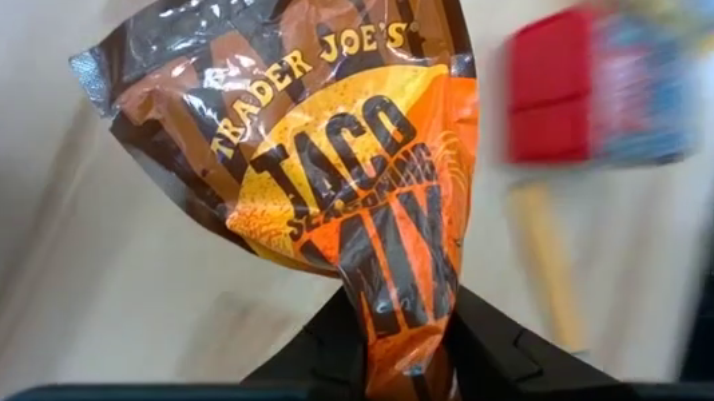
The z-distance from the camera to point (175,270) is 152 mm.
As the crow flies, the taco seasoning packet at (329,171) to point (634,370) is 315 mm.
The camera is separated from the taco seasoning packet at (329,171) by 78 mm.
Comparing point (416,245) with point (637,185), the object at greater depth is point (637,185).
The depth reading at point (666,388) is 35 mm.
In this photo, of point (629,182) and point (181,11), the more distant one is point (629,182).
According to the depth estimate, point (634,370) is 291 mm from the camera.
